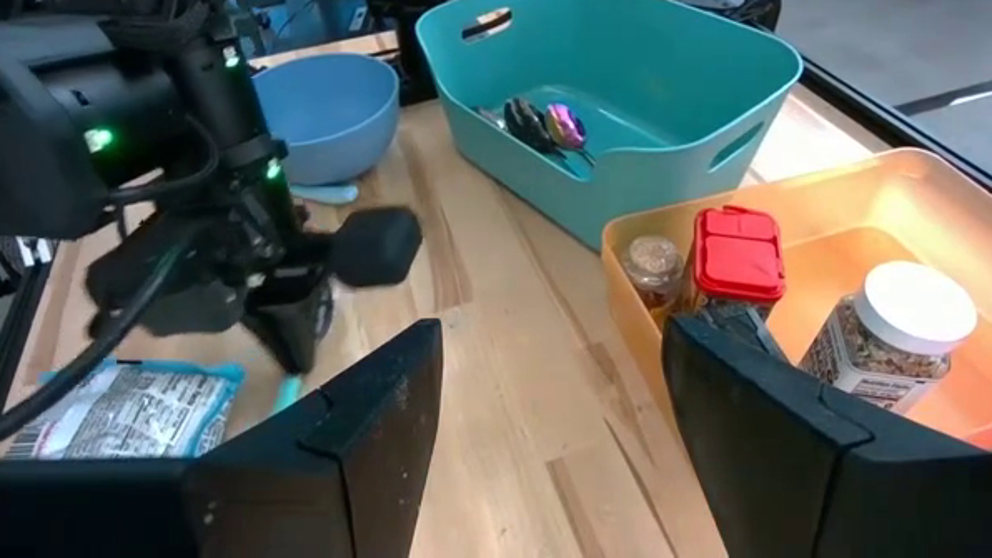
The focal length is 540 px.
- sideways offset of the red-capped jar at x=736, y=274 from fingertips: right 11cm
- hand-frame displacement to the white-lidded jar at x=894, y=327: right 16cm, down 6cm, forward 12cm
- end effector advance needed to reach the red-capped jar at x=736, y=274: 17cm
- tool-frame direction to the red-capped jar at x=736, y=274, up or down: down
